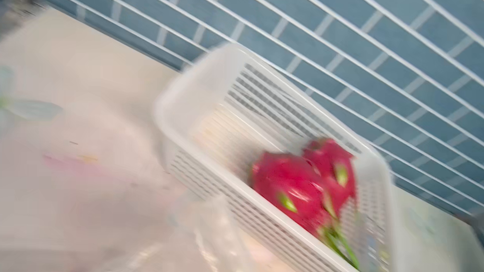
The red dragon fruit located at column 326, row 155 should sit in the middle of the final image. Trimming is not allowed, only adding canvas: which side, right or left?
right

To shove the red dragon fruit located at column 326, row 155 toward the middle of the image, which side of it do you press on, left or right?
right

